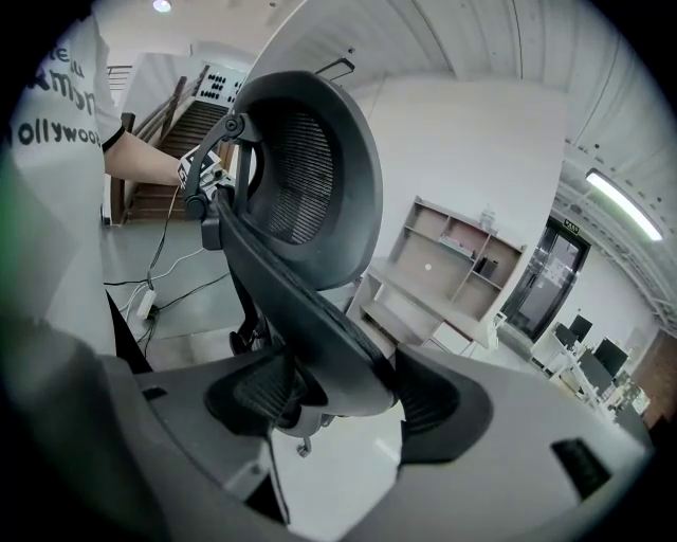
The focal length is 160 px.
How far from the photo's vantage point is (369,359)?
7.3 cm

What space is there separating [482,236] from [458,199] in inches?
12.12

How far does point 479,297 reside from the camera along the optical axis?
891mm

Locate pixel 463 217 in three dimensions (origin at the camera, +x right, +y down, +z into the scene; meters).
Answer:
(0.828, -0.354, 0.927)

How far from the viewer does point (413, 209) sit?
114.9 cm

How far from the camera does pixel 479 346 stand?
665 mm

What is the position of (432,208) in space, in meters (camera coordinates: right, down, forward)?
(0.664, -0.456, 1.073)

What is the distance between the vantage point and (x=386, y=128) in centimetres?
121.4

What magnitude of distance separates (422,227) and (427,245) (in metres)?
0.144

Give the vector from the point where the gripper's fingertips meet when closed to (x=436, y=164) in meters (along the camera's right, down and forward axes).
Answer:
(0.714, -0.848, 0.890)

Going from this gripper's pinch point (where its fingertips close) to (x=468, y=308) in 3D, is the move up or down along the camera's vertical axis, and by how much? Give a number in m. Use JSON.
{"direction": "down", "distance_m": 0.226}

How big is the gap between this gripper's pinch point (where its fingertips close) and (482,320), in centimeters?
128.6

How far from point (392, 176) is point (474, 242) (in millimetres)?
851

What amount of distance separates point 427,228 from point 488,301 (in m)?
0.675

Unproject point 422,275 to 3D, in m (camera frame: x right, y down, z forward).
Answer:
(0.616, 0.054, 1.177)

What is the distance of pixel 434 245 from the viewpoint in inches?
43.41

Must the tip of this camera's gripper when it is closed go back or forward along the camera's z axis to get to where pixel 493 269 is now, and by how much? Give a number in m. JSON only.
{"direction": "forward", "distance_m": 0.701}

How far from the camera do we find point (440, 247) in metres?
1.071

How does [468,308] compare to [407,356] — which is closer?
[407,356]

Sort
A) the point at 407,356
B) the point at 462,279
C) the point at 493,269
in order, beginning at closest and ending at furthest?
the point at 407,356 → the point at 493,269 → the point at 462,279

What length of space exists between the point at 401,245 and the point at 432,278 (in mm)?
367

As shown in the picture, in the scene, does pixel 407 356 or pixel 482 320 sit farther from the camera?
pixel 482 320

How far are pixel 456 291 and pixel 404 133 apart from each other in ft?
4.519

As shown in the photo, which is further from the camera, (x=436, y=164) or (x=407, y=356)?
(x=436, y=164)

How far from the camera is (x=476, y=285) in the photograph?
90.5 cm

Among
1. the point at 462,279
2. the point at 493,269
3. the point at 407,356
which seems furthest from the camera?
the point at 462,279

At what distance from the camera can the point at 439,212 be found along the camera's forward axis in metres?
1.044
